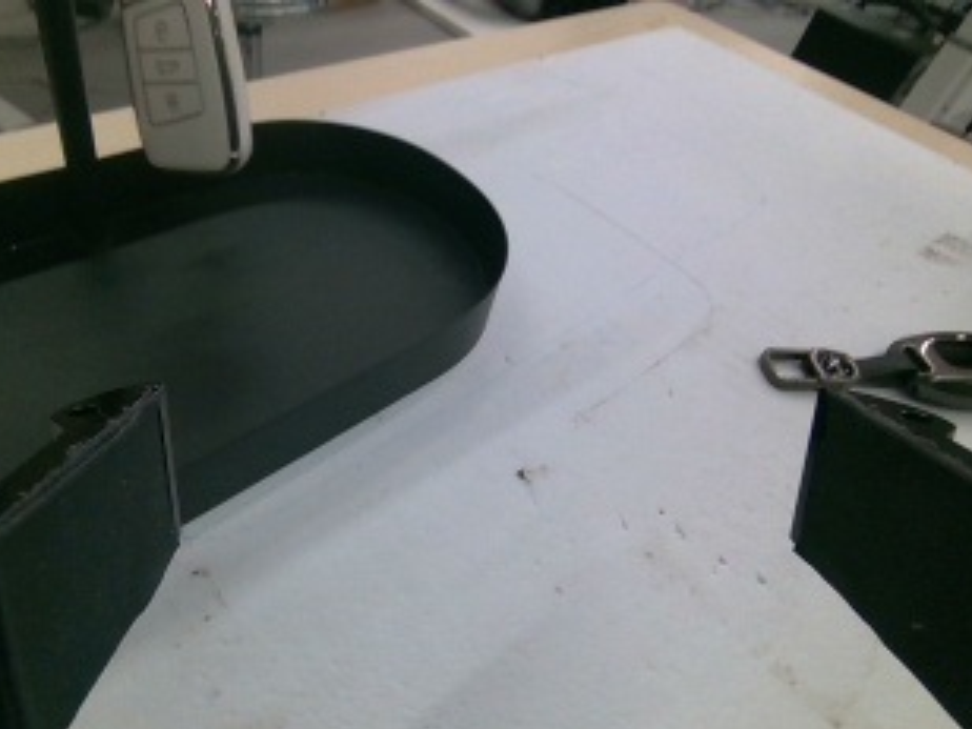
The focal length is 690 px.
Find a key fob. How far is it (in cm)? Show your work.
Pixel: (187, 67)
Opposite edges: (134, 92), (241, 78)
Size in the image = √((241 - 134)² + (92 - 78)²) = 108 px
Actual size ≈ 3.7 cm
Distance from the camera = focal length × actual size / size in the image = 690 × 3.7 / 108 = 23.6 cm
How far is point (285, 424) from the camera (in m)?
0.218
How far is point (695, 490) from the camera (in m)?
0.257
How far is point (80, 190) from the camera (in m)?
0.271
